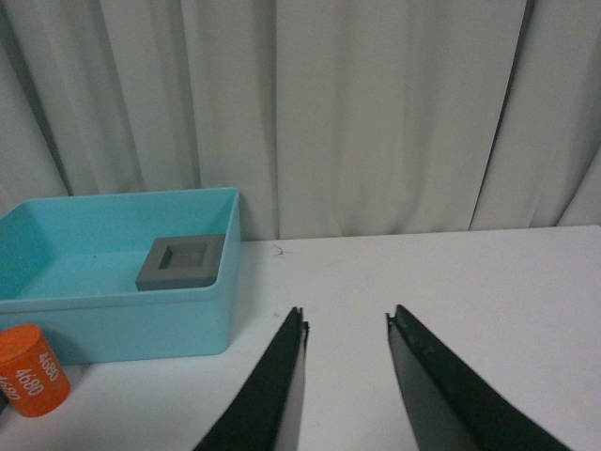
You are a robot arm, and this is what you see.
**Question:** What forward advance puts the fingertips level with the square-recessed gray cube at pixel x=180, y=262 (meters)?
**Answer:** 0.29m.

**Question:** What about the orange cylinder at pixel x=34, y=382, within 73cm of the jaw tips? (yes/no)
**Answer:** Yes.

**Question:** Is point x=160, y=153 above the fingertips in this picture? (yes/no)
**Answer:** Yes.

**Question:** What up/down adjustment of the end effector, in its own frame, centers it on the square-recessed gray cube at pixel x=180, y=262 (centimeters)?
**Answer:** 19cm down.

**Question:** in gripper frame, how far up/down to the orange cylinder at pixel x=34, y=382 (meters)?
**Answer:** 0.22m down.

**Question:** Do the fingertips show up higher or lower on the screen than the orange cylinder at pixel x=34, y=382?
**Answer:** Higher.

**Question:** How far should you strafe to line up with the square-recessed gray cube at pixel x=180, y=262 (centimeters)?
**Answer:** 15cm left.

